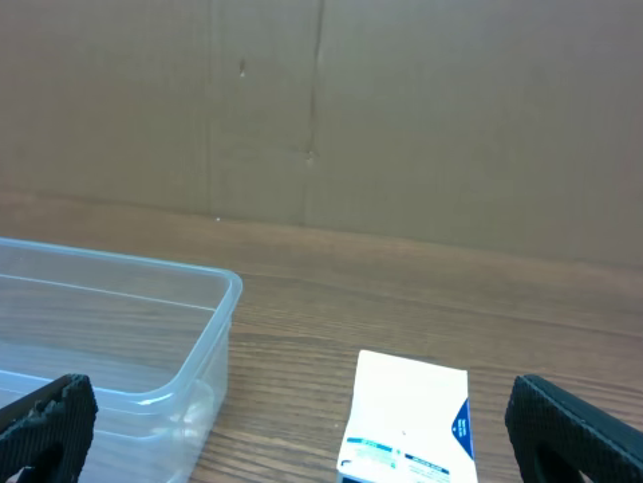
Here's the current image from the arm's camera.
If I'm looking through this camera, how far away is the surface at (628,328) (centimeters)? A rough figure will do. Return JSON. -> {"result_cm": 47}
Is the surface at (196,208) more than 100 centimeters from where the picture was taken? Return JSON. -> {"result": false}
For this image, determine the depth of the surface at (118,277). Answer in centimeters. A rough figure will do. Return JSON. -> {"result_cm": 33}
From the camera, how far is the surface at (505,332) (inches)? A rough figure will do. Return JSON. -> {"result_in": 18}
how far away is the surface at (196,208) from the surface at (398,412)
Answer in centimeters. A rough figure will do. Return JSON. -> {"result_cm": 48}
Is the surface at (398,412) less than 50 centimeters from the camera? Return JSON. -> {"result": true}
